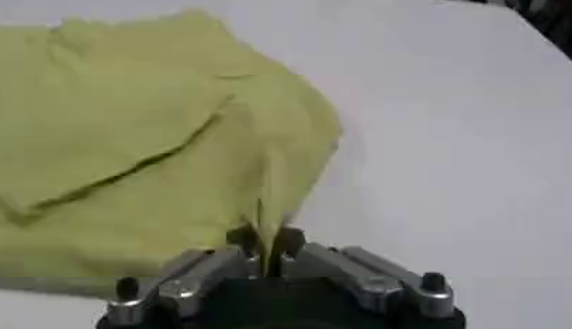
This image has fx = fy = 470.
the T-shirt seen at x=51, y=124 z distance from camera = 0.300 meters
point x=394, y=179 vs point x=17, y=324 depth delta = 0.116 meters
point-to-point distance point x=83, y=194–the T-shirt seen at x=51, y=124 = 0.078 meters
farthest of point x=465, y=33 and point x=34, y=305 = point x=465, y=33
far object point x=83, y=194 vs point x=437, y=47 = point x=437, y=47
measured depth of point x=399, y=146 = 0.341 meters
